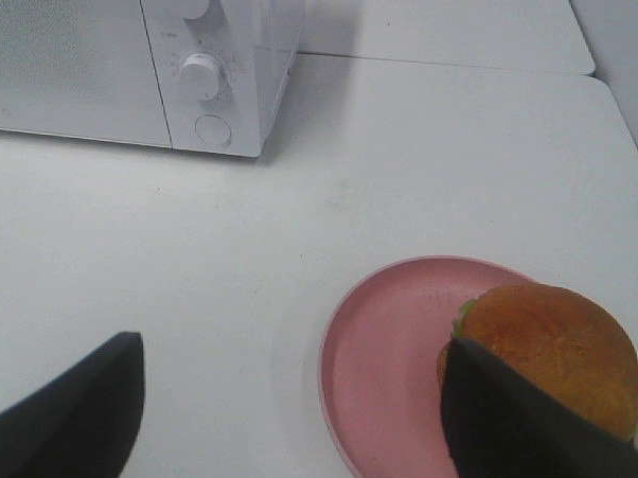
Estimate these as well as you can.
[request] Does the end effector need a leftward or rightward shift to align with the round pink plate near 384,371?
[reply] right
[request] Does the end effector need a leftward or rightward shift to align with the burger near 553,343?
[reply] right
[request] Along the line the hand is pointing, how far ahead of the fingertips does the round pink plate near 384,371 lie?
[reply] 21.7 centimeters
